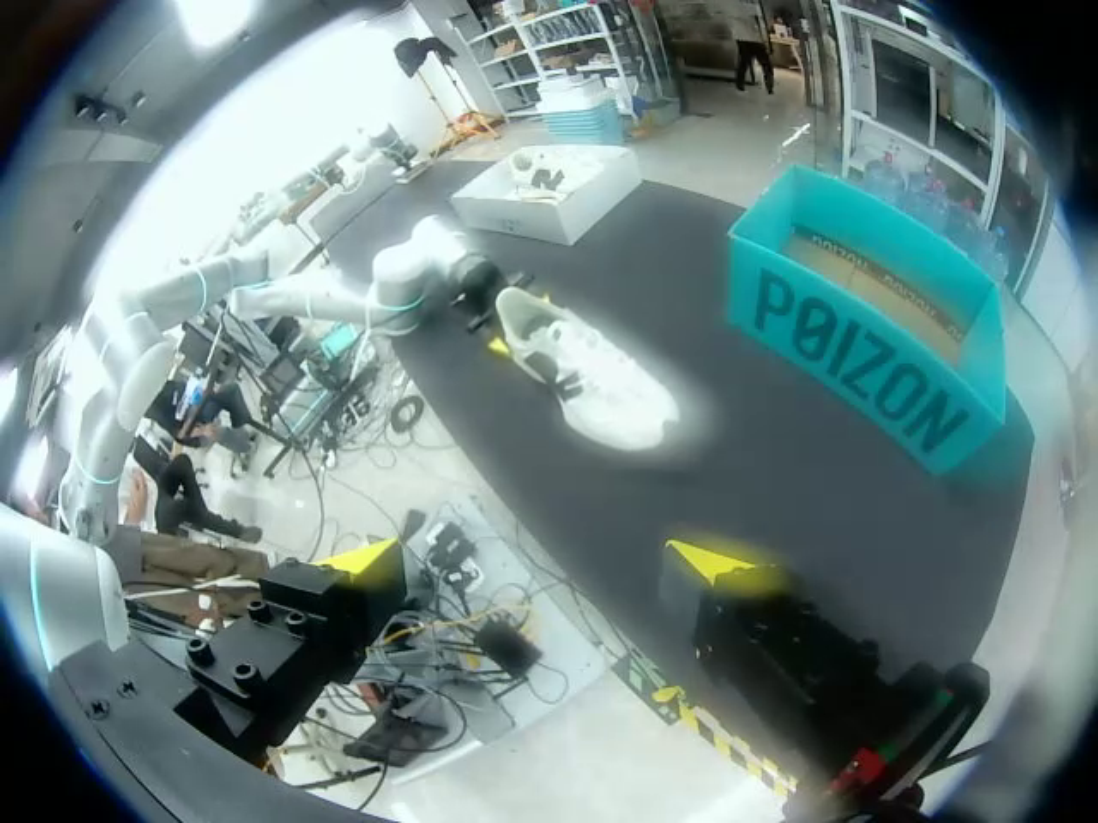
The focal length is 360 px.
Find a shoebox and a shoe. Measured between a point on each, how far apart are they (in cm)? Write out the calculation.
Shoebox: at (604, 172), depth ≈ 61.7 cm
Shoe: at (611, 402), depth ≈ 40.5 cm
Gap across the image ≈ 49.1 cm
Depth gap = 61.7 − 40.5 = 21.2 cm
Straight-line distance = √(gap across the image² + depth gap²) = √(49.1² + 21.2²) = 53.5 cm
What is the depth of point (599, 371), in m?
0.412
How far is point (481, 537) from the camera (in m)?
1.148
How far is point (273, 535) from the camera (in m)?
1.750
